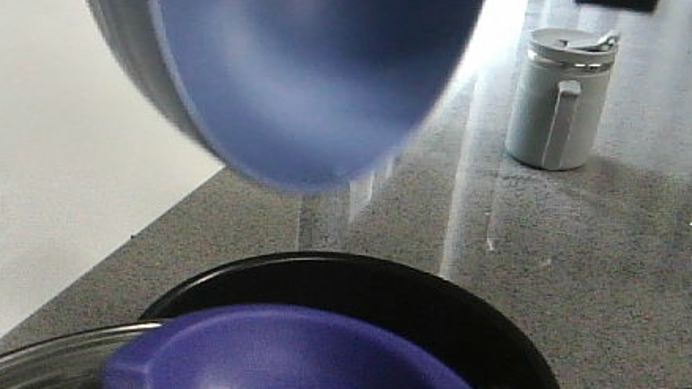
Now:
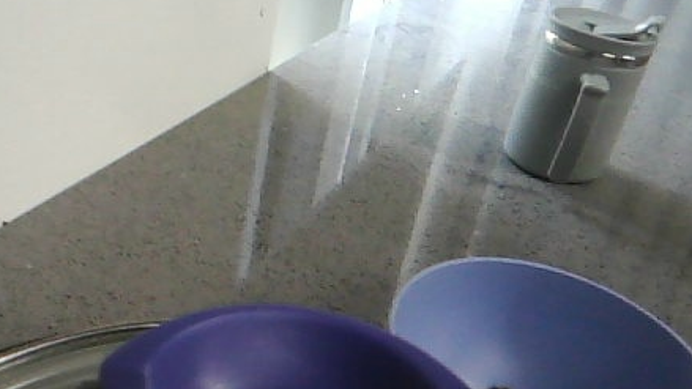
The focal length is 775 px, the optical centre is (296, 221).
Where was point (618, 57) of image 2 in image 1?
[587, 65]
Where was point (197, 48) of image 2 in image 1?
hidden
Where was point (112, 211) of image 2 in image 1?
[207, 222]
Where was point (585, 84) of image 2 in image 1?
[561, 89]
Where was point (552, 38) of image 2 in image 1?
[533, 55]
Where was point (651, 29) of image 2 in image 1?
[611, 40]
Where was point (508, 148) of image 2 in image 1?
[509, 147]
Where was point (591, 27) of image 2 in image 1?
[564, 43]
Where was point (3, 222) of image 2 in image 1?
[131, 236]
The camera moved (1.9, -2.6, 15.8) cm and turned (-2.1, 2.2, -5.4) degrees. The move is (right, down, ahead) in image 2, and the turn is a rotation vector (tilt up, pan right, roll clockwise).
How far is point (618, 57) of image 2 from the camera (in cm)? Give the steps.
Match in image 1: (587, 65)
Lens distortion: small
Corrected for the turn = (587, 65) rotated by (2.1, -2.2, 5.4) degrees = (570, 64)
Parallax in x = 570 - 618 = -48 px
Pixels from centre = 570 - 296 = 274 px
Depth = (focal length * move right - pixels from centre * move ahead) / parallax = (775 * 1.9 - 274 * 15.8) / (-48) = (1472.5 - 4329.2) / (-48) = -2856.7 / (-48) = 59.5 cm
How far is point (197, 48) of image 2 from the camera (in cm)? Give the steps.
Match in image 1: hidden, so can't triangulate
Depth ~ 60.0 cm
